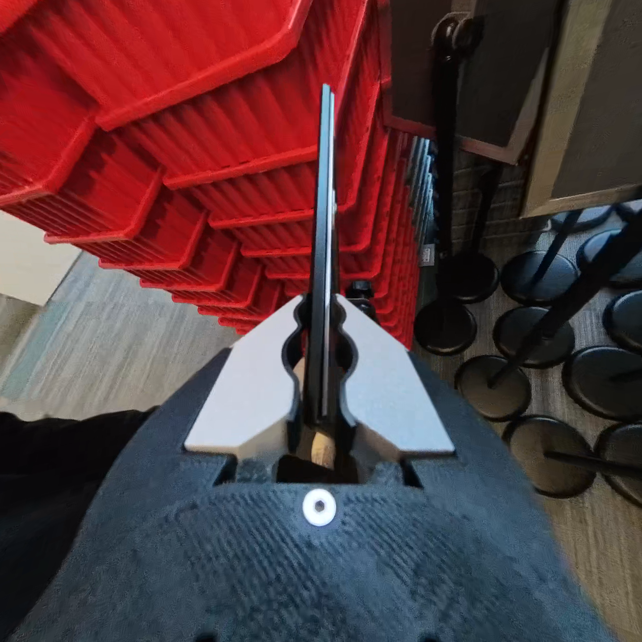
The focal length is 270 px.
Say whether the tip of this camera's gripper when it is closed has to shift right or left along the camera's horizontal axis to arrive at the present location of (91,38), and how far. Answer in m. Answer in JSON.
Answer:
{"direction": "left", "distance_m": 0.209}

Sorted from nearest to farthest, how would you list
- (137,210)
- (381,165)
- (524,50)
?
(524,50) → (137,210) → (381,165)

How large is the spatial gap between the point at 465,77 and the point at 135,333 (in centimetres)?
225.4

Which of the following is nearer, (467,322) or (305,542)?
(305,542)

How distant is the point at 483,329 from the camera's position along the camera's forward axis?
1.11 m

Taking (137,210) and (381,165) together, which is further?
(381,165)

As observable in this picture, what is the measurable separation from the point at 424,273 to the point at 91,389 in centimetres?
232.5

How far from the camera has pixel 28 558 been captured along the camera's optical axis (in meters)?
0.18

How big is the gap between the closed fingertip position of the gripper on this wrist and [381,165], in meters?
0.45

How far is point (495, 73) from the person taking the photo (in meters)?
0.33

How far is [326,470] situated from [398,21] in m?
0.73

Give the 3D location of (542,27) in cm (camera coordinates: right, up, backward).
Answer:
(22.3, 29.6, -27.2)

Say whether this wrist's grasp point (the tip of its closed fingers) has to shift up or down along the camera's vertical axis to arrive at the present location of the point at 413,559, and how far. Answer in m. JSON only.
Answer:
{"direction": "down", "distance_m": 0.053}

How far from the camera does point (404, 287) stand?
87.9 cm

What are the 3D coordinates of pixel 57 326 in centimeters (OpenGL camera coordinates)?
(-234.7, -5.2, -239.7)

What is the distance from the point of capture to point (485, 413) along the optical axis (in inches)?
38.25

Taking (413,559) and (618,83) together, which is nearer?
(413,559)

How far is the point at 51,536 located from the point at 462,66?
2.089 ft

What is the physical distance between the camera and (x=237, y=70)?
235 millimetres

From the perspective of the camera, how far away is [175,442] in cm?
6.4

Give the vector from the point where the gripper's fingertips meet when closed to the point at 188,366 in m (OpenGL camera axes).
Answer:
(-0.806, -0.294, -1.484)

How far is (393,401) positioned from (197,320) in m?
1.88

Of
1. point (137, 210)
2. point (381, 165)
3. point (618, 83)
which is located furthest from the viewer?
point (381, 165)

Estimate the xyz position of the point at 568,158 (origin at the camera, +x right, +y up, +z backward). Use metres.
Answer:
(0.230, 0.150, -0.249)

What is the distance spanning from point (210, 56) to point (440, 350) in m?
1.10

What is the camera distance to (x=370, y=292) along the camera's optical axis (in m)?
0.34

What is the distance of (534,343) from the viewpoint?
54.3 cm
